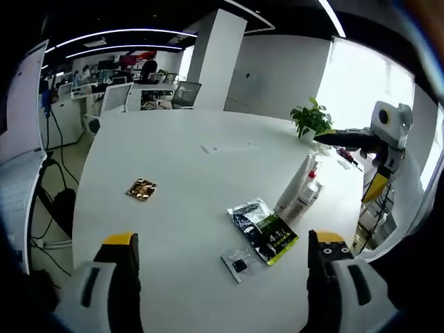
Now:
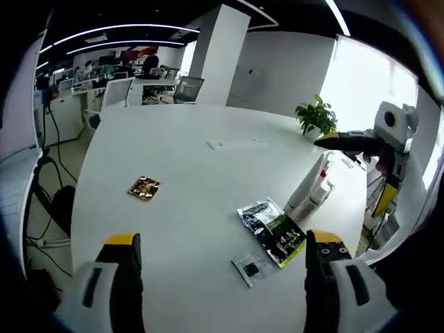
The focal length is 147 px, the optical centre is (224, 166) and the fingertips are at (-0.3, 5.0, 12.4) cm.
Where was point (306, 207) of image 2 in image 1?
[295, 207]
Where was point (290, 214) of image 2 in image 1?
[280, 214]
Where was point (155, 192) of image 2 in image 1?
[151, 193]
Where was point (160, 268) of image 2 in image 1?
[155, 264]
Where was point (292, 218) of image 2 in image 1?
[282, 218]
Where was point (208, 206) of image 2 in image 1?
[201, 206]
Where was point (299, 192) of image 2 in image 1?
[288, 193]
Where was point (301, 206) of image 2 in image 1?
[290, 206]
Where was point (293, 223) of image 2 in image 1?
[283, 222]
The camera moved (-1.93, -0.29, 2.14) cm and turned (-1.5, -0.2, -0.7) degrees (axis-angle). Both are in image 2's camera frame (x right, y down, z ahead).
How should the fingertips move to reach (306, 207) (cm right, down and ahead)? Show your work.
Same point in image 1: (295, 207)
Lens distortion: too large to triangulate
Estimated depth ≈ 28.0 cm
Right of the camera ≈ 18.3 cm
Down from the camera ≈ 9.0 cm
Offset = (right, down, depth) - fingertips = (18.3, 9.0, 28.0) - (-0.3, 5.0, 12.4) = (18.6, 4.0, 15.6) cm
Is that point where the fingertips would close? no
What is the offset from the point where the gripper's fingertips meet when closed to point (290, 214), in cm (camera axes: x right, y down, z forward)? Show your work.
Same point in image 1: (280, 214)
Lens distortion: too large to triangulate
Estimated depth ≈ 31.8 cm
Right of the camera ≈ 16.0 cm
Down from the camera ≈ 11.7 cm
Offset = (right, down, depth) - fingertips = (16.0, 11.7, 31.8) - (-0.3, 5.0, 12.4) = (16.3, 6.7, 19.4) cm
Is that point where the fingertips would close? no
